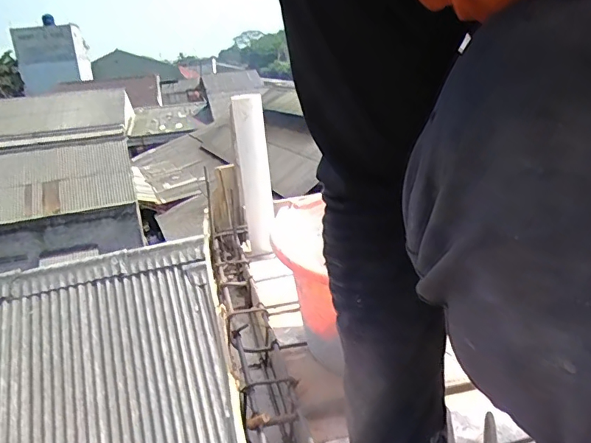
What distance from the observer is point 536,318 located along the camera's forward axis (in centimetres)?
17.1

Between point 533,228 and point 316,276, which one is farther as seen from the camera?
point 316,276

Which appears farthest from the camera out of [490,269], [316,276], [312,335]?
[312,335]

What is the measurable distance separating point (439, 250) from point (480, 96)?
65 mm

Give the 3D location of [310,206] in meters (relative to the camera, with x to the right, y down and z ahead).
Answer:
(0.023, -0.023, 0.762)

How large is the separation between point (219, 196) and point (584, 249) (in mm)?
1071

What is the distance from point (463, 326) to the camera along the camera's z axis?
22.5 cm

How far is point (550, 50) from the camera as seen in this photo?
158mm

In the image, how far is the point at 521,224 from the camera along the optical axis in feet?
0.526

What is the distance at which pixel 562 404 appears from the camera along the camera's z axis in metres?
0.197

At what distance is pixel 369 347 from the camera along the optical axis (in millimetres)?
352

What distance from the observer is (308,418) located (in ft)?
1.980

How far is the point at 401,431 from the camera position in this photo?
0.341 meters

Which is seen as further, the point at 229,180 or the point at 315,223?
the point at 229,180

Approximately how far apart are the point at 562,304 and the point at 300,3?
21.7 cm

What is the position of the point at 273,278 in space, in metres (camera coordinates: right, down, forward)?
(-0.043, 0.114, 0.982)

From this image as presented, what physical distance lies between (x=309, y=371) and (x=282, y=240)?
0.628 ft

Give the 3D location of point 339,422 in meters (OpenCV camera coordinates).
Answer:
(0.053, 0.245, 0.605)

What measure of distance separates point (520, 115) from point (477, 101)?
0.74 inches

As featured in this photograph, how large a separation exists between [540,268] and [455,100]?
6.7 cm

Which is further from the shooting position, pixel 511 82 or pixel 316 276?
pixel 316 276

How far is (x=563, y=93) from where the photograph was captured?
0.150 m

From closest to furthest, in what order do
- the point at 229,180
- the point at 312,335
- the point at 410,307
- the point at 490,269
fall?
1. the point at 490,269
2. the point at 410,307
3. the point at 312,335
4. the point at 229,180
